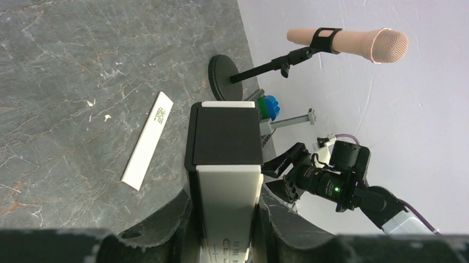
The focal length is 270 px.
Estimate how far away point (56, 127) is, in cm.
27.2
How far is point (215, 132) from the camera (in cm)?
8.5
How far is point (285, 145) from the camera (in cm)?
80.6
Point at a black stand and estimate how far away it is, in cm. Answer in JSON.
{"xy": [225, 77], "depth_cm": 55.6}
